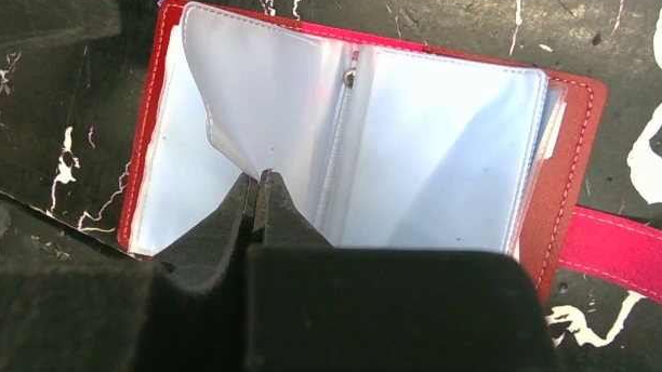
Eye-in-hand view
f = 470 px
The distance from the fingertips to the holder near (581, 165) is 0.105 metres.
